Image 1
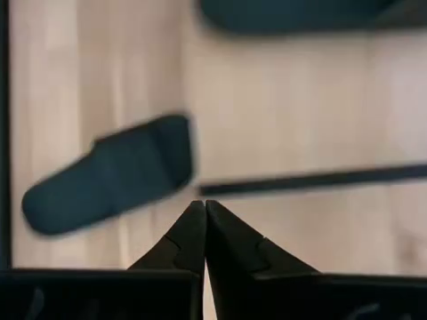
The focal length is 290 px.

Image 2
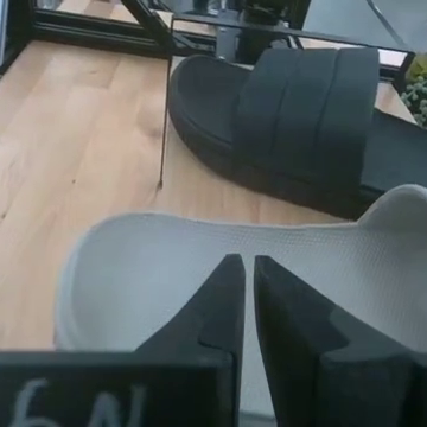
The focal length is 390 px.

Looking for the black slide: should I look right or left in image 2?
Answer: right
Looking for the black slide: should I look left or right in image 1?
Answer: left
